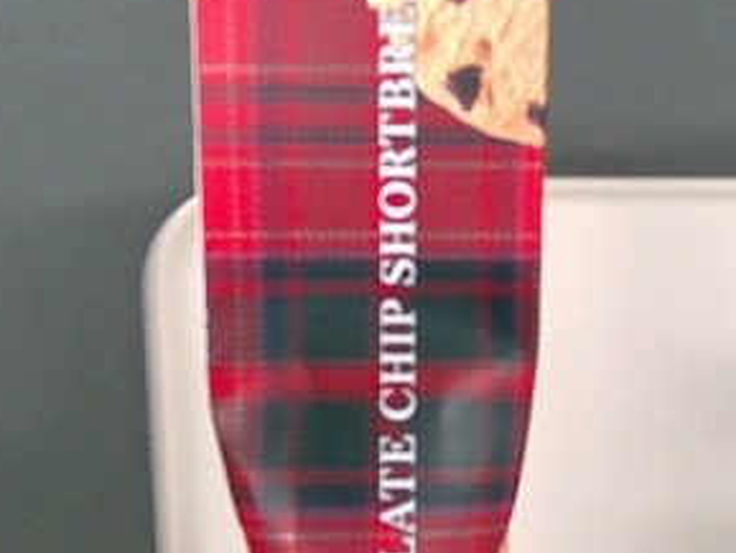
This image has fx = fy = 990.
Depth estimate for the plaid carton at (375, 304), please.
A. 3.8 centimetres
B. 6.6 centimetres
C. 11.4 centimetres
C
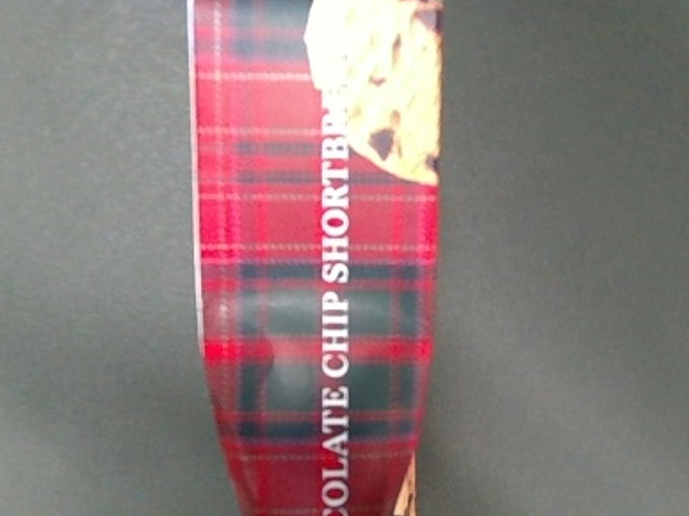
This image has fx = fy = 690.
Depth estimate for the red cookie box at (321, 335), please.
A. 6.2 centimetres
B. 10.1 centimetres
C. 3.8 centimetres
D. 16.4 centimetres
B
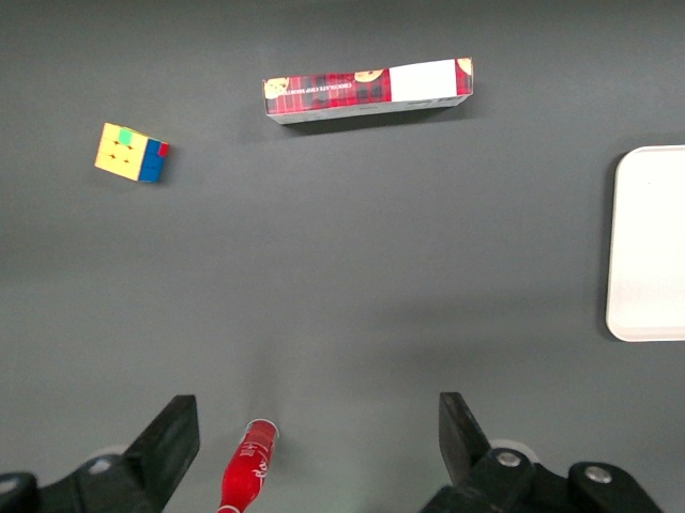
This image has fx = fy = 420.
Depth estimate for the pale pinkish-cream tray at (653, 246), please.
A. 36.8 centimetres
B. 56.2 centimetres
B
